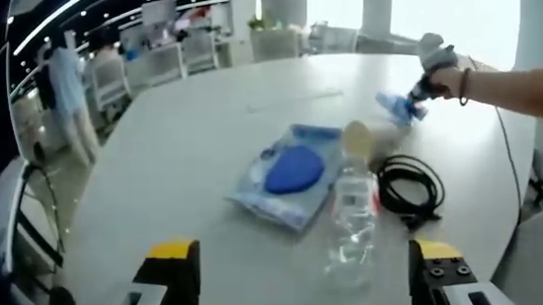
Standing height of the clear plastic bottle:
0.053 metres
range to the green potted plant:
3.002 metres
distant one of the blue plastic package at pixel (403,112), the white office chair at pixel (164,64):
the white office chair
